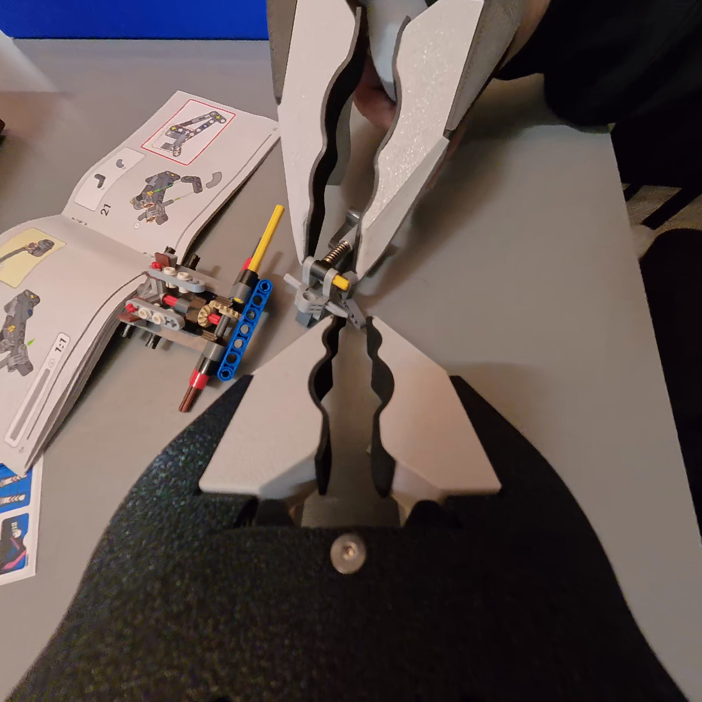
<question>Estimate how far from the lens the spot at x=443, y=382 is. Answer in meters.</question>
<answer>0.093 m</answer>
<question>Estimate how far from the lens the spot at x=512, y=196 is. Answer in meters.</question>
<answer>0.185 m</answer>
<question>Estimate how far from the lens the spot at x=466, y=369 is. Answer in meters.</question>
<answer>0.154 m</answer>
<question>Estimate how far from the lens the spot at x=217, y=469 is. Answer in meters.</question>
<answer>0.068 m</answer>
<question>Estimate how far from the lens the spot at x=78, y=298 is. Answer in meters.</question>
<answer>0.161 m</answer>
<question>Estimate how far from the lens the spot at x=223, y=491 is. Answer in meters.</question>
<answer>0.063 m</answer>
